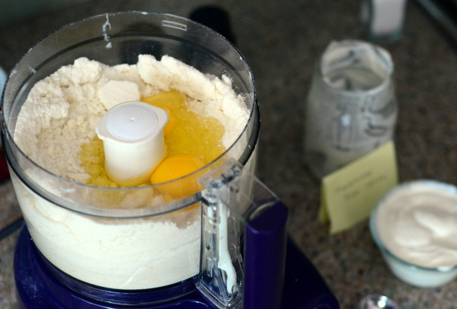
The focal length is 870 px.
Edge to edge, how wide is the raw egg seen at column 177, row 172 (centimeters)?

3.7 centimeters

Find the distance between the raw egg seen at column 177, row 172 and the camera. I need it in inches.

22.7 inches

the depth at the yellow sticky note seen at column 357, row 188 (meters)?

0.784 meters

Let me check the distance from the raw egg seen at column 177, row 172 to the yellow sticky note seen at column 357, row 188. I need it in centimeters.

25.7 centimeters

